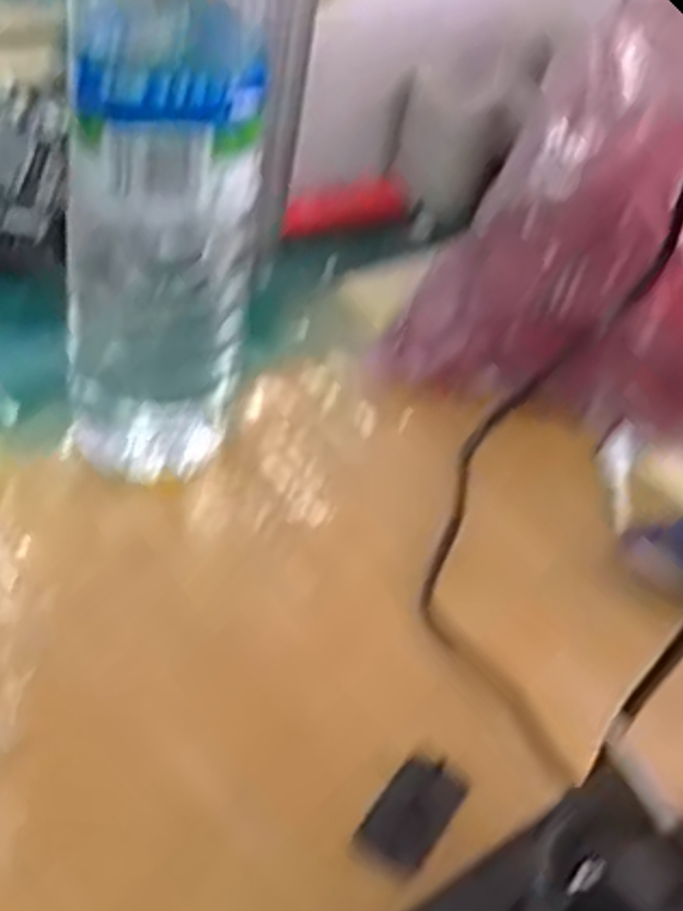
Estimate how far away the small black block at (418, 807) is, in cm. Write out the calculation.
Endpoints: (446, 761), (378, 863)
Physical size ≈ 3.5 cm
Apparent size = √((446 - 378)² + (863 - 761)²) = 123 px
Focal length ≈ 1220 px
Depth = focal length · physical size / apparent size = 1220 · 3.5 / 123 = 34.7 cm
